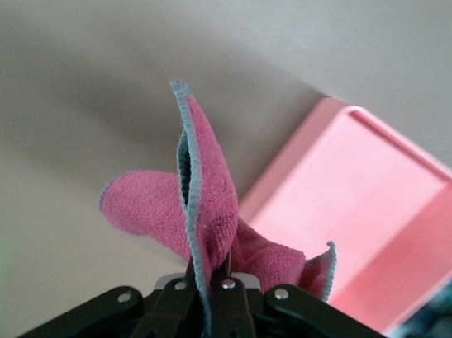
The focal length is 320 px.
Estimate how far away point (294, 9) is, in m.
0.377
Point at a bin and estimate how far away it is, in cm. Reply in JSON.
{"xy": [397, 215], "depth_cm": 46.8}
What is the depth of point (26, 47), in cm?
39.4
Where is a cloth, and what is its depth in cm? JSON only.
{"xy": [208, 215], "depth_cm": 13.2}
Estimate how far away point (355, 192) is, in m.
0.455
